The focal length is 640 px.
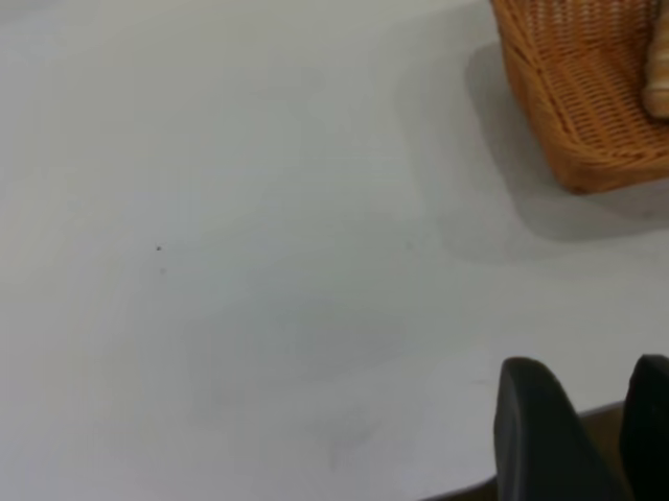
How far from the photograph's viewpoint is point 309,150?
533 mm

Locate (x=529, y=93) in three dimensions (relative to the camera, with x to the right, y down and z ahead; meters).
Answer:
(0.132, -0.116, 0.453)

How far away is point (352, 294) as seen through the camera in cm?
46.5

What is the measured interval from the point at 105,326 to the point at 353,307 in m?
0.182

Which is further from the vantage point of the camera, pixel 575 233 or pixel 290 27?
pixel 290 27

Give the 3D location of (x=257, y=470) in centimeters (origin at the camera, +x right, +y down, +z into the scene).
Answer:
(-5.4, 13.6, 41.2)

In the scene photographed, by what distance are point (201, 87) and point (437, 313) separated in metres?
0.300

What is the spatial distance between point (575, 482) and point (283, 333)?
381 millimetres

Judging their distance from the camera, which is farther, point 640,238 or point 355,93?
point 355,93

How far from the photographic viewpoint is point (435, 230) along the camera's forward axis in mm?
486

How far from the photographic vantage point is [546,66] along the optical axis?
0.541 m

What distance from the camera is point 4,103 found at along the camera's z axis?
58.4cm

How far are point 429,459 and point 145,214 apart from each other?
0.289 metres

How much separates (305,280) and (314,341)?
1.95 inches

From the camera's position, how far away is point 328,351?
44.6 centimetres

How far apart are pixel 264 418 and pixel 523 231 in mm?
231

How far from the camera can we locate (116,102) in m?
0.574

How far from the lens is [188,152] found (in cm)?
54.1

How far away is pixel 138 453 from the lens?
42.4 centimetres

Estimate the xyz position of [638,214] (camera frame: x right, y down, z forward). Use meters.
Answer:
(0.219, -0.032, 0.478)

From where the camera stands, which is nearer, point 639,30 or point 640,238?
point 640,238
